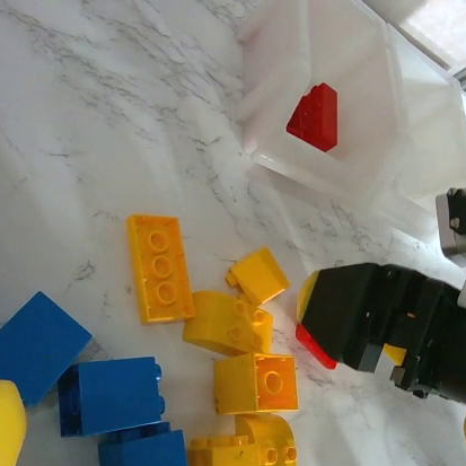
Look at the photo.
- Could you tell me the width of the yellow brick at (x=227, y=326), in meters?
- Around 0.034 meters across.
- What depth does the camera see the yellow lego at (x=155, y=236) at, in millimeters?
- Estimated at 267 millimeters.
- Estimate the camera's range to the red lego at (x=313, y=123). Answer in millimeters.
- Maybe 374 millimeters.
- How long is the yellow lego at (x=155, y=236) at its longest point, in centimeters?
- 6.4 centimeters or so.
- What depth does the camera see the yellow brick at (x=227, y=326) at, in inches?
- Depth: 10.6 inches.
